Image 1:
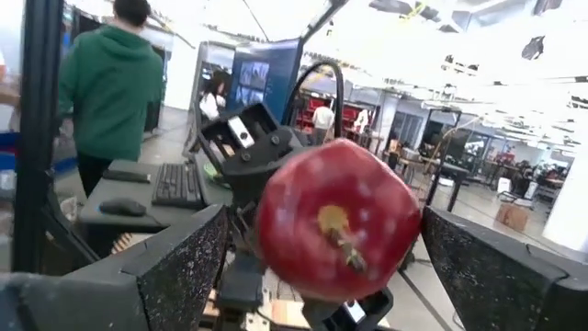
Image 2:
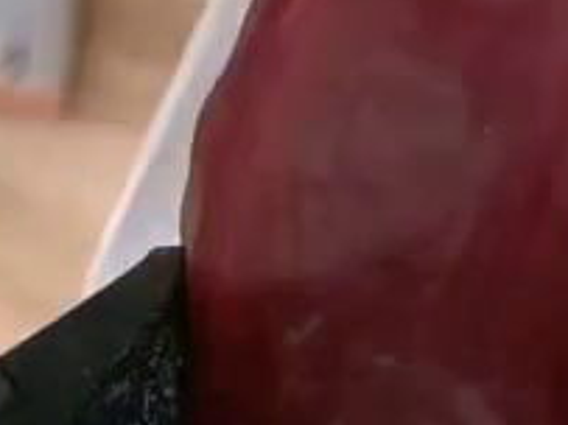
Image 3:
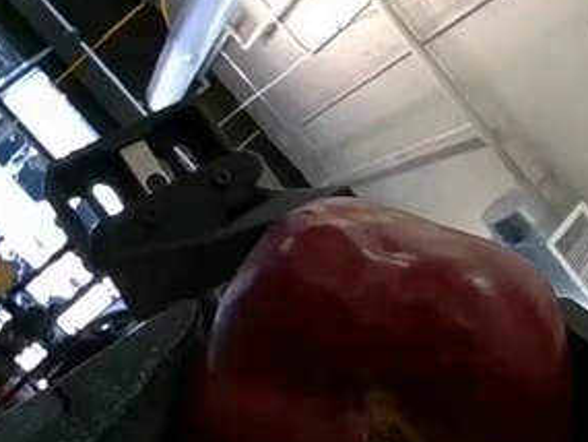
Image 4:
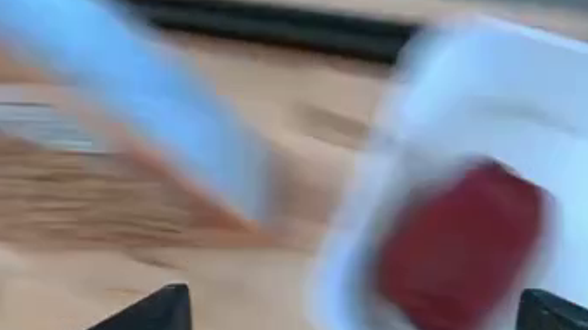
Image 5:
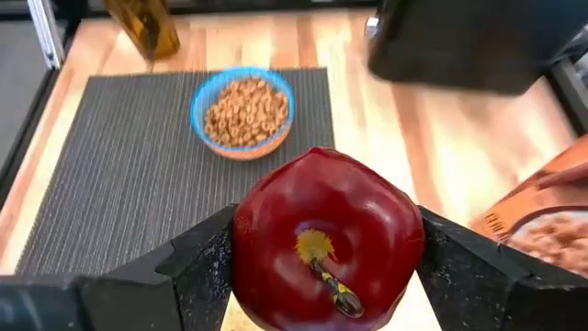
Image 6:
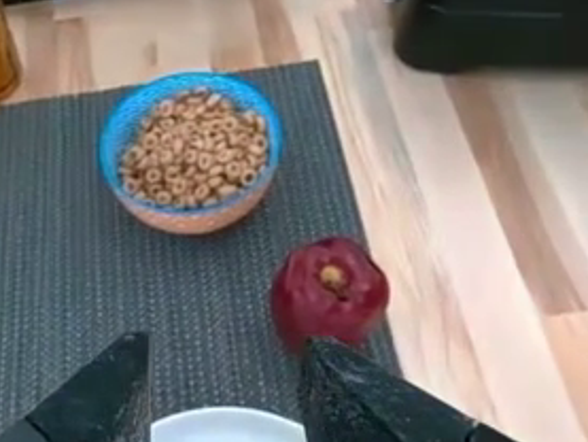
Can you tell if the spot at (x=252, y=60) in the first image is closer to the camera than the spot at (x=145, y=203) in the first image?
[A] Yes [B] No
[B]
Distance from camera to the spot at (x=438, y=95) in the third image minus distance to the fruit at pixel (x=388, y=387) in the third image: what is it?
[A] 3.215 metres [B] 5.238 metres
[A]
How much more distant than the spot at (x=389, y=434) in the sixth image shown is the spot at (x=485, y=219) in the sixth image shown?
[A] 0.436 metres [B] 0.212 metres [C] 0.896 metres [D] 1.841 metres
[A]
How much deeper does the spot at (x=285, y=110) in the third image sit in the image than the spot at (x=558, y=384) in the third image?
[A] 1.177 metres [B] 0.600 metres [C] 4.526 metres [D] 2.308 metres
[C]
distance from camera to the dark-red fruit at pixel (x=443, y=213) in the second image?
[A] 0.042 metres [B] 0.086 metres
[B]
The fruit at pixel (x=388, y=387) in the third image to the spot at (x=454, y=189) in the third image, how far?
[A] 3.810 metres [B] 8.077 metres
[A]
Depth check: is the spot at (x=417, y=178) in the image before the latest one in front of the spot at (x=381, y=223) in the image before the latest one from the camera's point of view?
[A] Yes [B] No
[B]
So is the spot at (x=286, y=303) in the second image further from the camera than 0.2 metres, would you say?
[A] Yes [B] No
[B]
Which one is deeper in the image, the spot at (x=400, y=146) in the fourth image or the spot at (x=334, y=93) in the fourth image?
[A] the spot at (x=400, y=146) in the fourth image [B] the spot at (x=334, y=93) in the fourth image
[B]
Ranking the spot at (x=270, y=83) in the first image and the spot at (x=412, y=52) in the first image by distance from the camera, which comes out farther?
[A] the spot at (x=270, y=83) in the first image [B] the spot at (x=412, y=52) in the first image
[B]
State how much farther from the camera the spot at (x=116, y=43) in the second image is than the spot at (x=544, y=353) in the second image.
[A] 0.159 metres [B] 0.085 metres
[A]
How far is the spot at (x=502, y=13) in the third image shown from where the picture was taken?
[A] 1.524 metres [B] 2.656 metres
[B]
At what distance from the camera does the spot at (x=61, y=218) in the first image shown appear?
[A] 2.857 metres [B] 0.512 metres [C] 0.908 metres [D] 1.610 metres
[B]
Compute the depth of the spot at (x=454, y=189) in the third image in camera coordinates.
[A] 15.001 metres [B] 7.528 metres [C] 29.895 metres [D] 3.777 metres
[D]
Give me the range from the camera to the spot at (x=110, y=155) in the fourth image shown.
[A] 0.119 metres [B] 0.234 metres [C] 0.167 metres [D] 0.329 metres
[B]
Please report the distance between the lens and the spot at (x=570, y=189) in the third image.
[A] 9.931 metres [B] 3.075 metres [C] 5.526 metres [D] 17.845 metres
[B]
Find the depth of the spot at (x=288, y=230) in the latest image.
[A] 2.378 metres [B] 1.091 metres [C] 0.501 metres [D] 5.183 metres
[C]
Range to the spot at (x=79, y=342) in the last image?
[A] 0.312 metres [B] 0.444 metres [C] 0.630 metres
[B]
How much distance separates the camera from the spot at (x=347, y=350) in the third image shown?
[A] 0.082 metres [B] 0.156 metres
[A]
